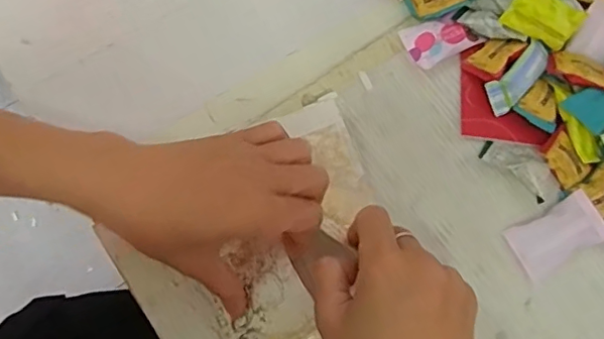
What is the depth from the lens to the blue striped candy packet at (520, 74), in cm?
42.2
